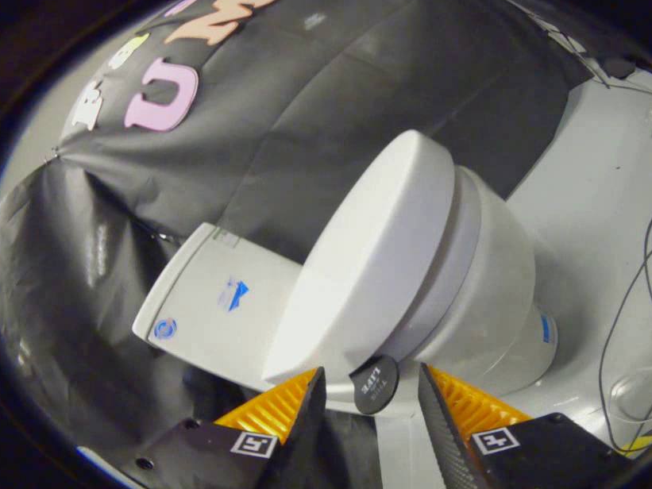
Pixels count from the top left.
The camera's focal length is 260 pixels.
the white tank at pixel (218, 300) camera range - 48.3 cm
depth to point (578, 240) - 35.7 cm
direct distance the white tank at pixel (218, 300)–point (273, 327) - 12.7 cm
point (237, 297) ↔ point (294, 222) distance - 33.6 cm
